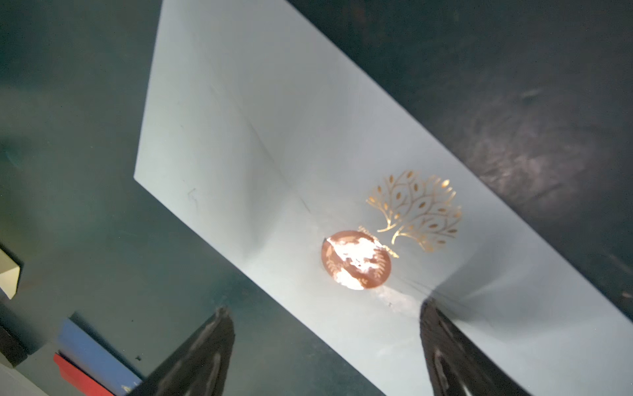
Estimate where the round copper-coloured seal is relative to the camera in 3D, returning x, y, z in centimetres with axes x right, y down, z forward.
[1.5, 2.6, 9.5]
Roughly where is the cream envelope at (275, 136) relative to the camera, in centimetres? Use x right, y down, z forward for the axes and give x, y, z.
[-1.8, -2.1, 8.5]
